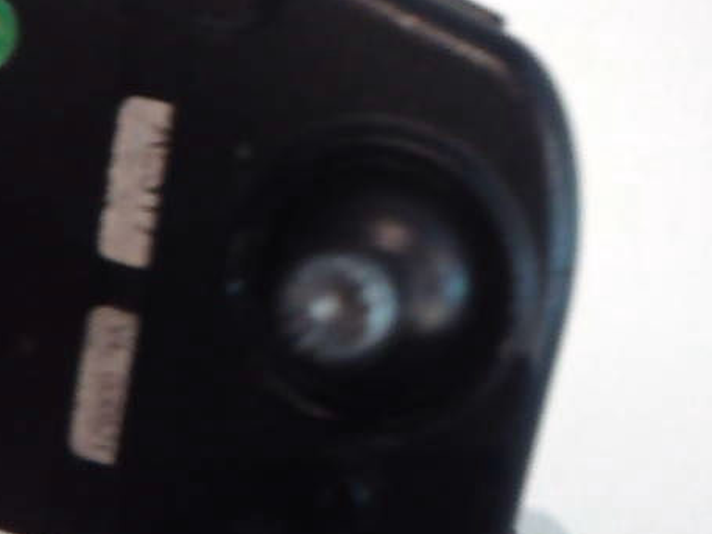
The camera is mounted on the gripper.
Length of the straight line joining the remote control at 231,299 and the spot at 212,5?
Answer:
~1.3 in
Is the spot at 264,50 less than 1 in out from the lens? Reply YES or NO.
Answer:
NO
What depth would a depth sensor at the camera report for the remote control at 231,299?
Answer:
~2.9 in
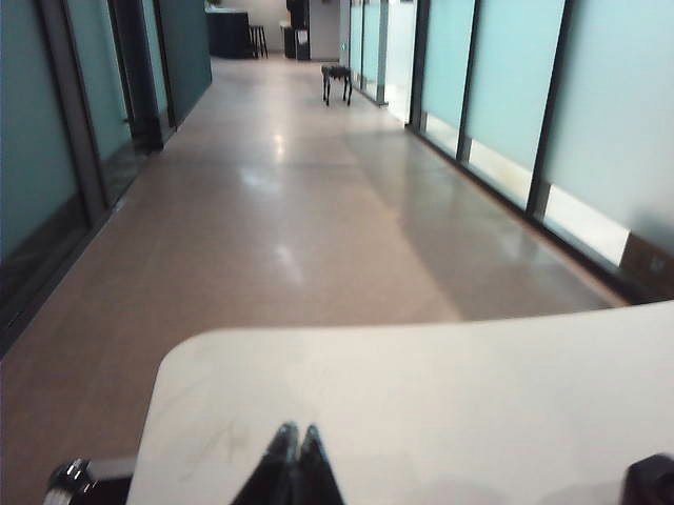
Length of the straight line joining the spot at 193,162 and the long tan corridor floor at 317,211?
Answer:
~46.4 in
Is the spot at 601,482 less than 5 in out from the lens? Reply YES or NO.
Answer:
NO
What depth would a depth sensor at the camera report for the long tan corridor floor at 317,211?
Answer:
~99.8 in
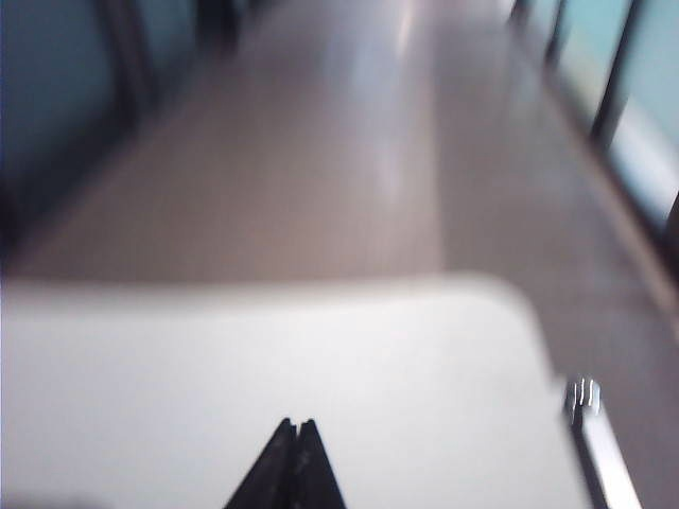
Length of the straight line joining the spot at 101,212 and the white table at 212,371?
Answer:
~70.2 in
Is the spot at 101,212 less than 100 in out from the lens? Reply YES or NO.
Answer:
YES
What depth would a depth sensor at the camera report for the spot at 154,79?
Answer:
~98.5 in
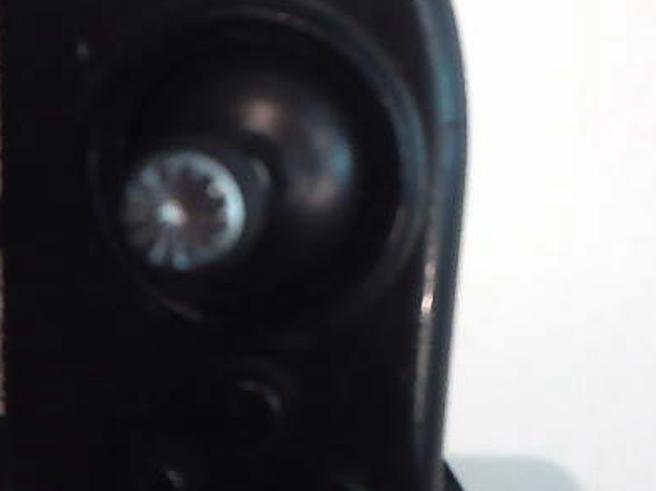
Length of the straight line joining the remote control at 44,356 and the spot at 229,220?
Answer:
~1.0 in
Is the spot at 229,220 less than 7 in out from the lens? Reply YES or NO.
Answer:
YES
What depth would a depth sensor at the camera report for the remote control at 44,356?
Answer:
~3.1 in
